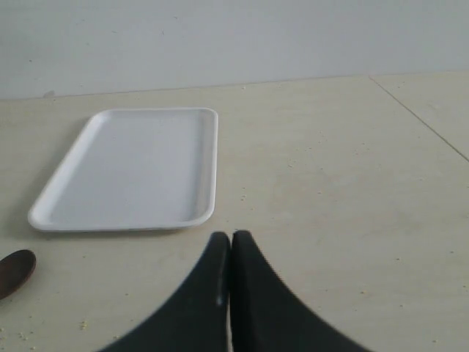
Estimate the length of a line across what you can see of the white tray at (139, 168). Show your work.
Physical size: about 19.4 cm
Opposite edges: (56, 171), (215, 167)
Apparent size = sqrt((215 - 56)^2 + (171 - 167)^2) = 159 px
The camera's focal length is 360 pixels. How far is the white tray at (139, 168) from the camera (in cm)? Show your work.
Distance from the camera = focal length * physical size / apparent size = 360 * 19.4 / 159 = 43.9 cm
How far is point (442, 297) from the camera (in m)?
0.30
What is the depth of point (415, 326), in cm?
28.2
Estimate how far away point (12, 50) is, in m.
0.59
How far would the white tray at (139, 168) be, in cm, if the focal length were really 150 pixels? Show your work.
Distance from the camera = focal length * physical size / apparent size = 150 * 19.4 / 159 = 18.3 cm
